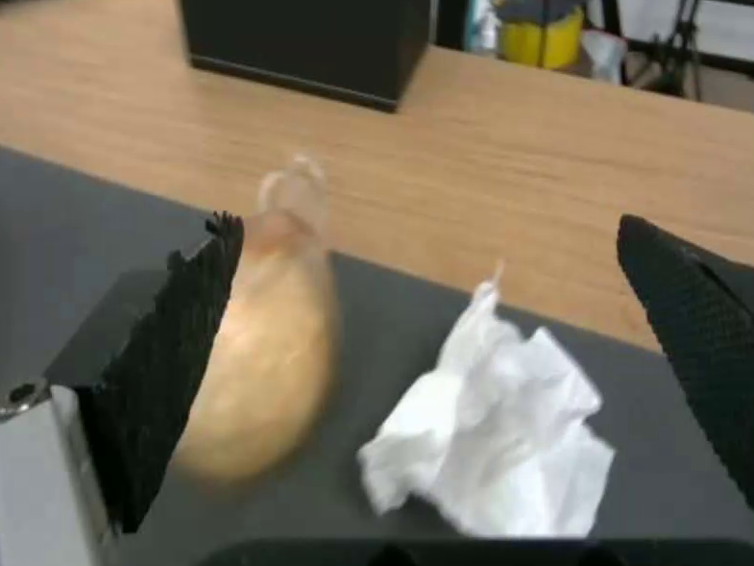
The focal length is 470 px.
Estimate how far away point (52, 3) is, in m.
0.505
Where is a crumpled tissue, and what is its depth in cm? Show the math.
Location: (494, 435)
Opposite edges: (419, 378), (597, 507)
Apparent size = √((597 − 419)² + (507 − 378)²) = 220 px
Physical size ≈ 8.4 cm
Distance = focal length × physical size / apparent size = 470 × 8.4 / 220 = 17.9 cm
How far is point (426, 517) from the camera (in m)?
0.199
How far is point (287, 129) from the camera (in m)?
0.375
